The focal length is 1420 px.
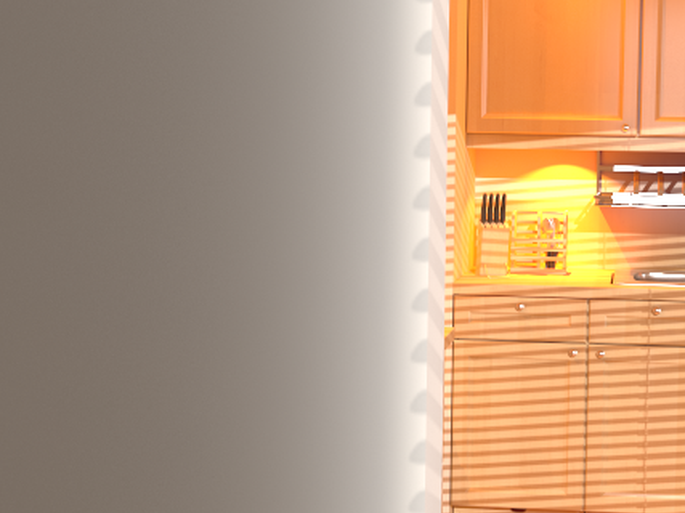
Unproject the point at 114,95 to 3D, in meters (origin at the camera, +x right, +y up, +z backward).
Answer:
(-0.18, 0.13, -1.17)

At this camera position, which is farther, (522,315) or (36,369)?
(522,315)

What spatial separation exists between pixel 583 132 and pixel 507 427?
1.04 metres

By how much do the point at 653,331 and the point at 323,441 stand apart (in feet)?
11.8

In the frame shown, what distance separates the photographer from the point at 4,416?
48.0 inches

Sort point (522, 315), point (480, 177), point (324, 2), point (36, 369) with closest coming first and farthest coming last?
point (324, 2)
point (36, 369)
point (522, 315)
point (480, 177)

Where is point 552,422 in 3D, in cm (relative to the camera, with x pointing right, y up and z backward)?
(70, -55, -470)

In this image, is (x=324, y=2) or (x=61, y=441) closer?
(x=324, y=2)

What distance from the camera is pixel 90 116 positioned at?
3.87 ft

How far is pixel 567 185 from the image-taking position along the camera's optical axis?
5.20 m

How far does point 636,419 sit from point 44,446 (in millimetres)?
3654

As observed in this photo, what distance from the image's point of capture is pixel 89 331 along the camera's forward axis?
1197 millimetres

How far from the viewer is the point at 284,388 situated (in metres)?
1.17

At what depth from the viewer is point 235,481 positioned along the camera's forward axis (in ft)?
3.88

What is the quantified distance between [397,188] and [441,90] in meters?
0.10

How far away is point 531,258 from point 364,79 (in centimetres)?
395

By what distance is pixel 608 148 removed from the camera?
16.0 ft

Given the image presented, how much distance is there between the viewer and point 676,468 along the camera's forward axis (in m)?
4.63

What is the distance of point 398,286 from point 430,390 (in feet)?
0.31

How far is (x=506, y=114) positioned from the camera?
16.1 ft

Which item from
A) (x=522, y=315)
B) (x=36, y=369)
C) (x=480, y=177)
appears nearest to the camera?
(x=36, y=369)

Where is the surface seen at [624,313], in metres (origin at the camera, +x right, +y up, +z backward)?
(0.93, -0.19, -4.61)

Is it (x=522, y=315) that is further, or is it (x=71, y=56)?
(x=522, y=315)
